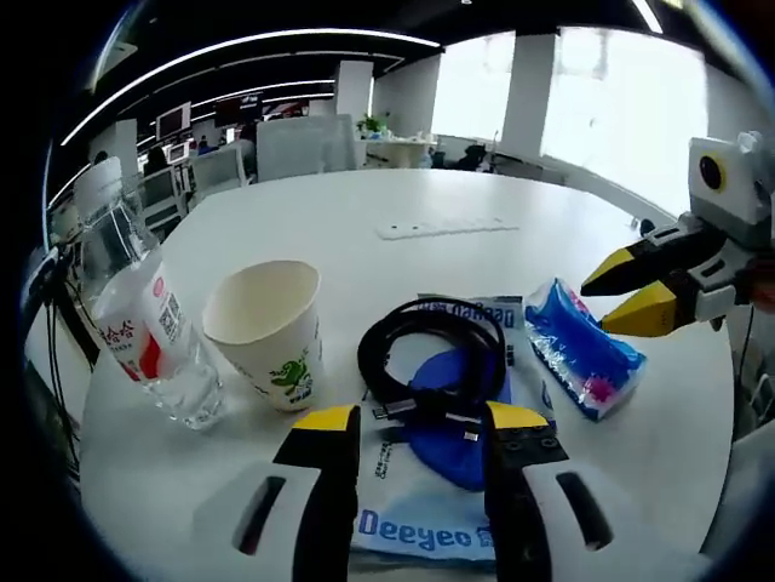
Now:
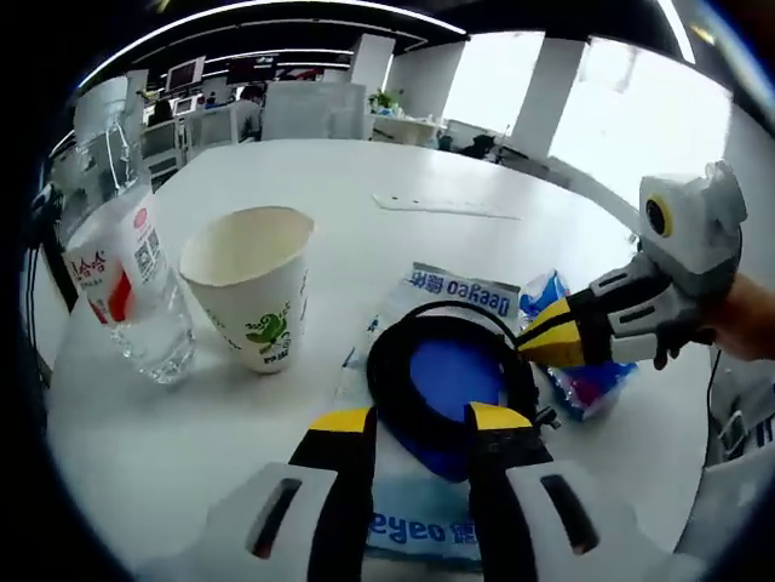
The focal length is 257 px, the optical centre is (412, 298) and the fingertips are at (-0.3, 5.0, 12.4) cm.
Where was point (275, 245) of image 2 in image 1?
[287, 299]
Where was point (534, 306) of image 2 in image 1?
[540, 315]
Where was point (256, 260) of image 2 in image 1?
[271, 315]
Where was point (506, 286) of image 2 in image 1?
[509, 298]
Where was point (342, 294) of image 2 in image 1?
[354, 331]
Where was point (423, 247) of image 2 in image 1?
[425, 274]
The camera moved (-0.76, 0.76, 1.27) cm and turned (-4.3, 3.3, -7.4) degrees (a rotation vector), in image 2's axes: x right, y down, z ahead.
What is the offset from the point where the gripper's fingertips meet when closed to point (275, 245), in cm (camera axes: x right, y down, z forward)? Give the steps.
Match in image 1: (287, 299)
Lens distortion: too large to triangulate
Depth by eye ≈ 13.3 cm
Right of the camera ≈ -8.0 cm
Down from the camera ≈ -3.1 cm
Offset = (right, down, depth) − fingertips = (-8.0, -3.1, 13.3) − (-0.3, 5.0, 12.4) = (-7.7, -8.1, 0.9) cm
If I closed now, would that point be between the fingertips? no
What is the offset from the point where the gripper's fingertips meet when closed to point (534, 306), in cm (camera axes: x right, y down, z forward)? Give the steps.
Match in image 1: (540, 315)
Lens distortion: small
Corrected for the turn = (540, 315) rotated by (4.3, -3.3, 7.4) degrees = (520, 310)
Parallax in x = 520 − 534 = -14 px
Pixels from centre = 520 − 412 = 108 px
Depth = (focal length × move right − pixels from centre × move ahead) ÷ parallax = (257 × (-0.76) − 108 × 1.27) ÷ (-14) = (-195.32 − 137.16) ÷ (-14) = -332.48 ÷ (-14) = 23.7 cm
Right of the camera ≈ 12.3 cm
Down from the camera ≈ 0.8 cm
Offset = (right, down, depth) − fingertips = (12.3, 0.8, 23.7) − (-0.3, 5.0, 12.4) = (12.6, -4.2, 11.3) cm
If I closed now, would that point be between the fingertips? no
